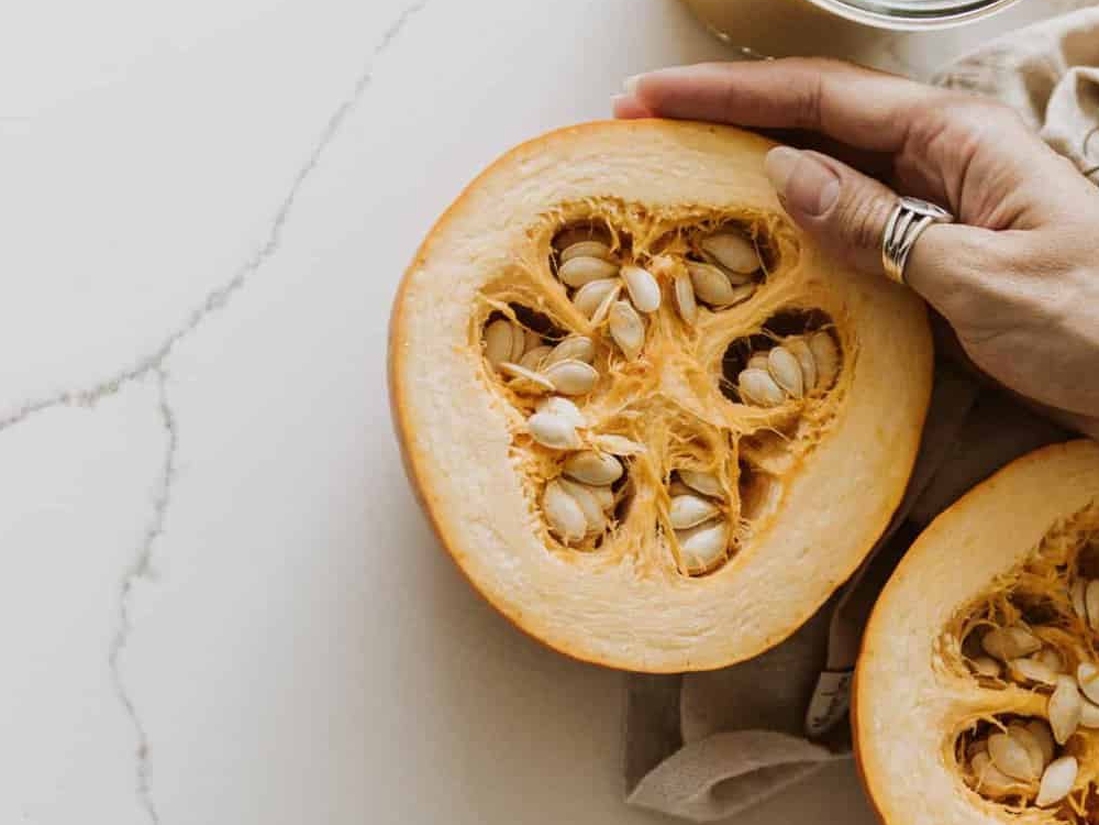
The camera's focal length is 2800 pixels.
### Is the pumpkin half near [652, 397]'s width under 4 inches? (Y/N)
N

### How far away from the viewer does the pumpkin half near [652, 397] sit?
The z-distance from the camera to the pumpkin half near [652, 397] is 34.0 inches.

